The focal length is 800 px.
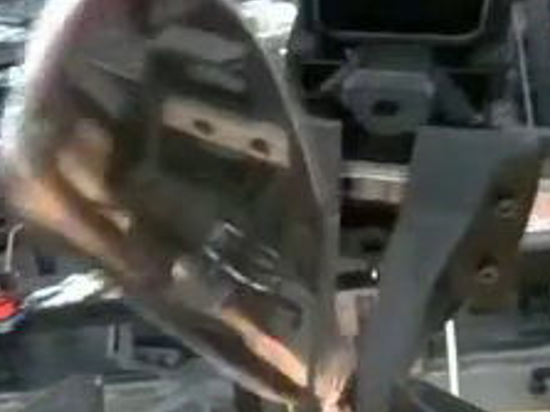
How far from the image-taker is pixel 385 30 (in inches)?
9.06

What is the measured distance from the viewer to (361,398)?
0.593 feet

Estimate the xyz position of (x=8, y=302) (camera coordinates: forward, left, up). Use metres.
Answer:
(2.300, 0.801, -0.287)

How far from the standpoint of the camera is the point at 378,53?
9.11 inches

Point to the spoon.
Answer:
(168,144)

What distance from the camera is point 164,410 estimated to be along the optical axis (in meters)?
3.294

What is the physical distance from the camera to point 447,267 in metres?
0.201

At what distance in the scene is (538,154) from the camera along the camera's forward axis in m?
0.206

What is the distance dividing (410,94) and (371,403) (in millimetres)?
84

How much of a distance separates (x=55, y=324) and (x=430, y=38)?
205.9 cm

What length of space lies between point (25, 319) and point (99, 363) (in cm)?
139.7

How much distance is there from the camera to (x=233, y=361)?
13.0cm

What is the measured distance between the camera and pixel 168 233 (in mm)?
115

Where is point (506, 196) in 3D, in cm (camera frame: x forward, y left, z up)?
(21.1, -5.7, 0.2)
